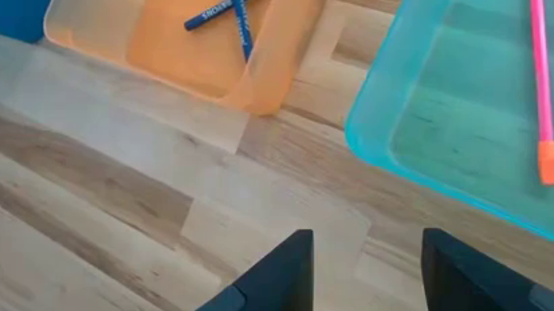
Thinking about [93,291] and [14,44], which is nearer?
[93,291]

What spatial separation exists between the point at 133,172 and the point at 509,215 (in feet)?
0.955

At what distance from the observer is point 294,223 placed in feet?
1.011

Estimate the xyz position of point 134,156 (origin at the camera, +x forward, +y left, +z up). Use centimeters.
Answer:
(38.2, 11.7, -0.1)

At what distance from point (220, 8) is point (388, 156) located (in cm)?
18.3

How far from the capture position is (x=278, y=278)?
0.254 ft

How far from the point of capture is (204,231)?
33.9cm

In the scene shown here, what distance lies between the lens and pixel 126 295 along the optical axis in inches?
14.18

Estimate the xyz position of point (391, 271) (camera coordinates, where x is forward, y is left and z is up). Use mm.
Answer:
(273, -74, -75)

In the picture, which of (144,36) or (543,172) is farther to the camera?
(144,36)

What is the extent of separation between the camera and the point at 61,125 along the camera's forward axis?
0.427 m

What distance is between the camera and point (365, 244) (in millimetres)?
283

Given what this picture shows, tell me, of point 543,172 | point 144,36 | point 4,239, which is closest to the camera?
point 543,172

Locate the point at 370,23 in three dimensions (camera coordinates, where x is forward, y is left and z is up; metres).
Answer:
(0.310, -0.068, 0.095)

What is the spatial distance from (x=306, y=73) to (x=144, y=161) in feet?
0.511

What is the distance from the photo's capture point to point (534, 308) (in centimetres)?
6.1

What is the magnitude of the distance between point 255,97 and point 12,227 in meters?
0.288

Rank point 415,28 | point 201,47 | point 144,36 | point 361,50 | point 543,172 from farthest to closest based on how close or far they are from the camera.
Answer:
point 144,36
point 201,47
point 361,50
point 415,28
point 543,172

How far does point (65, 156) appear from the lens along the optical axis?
41.8 centimetres

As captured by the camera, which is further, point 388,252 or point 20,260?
point 20,260

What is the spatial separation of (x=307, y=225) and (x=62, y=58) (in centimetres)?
29.8

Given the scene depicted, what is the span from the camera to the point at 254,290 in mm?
73

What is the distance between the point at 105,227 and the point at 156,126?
0.311ft
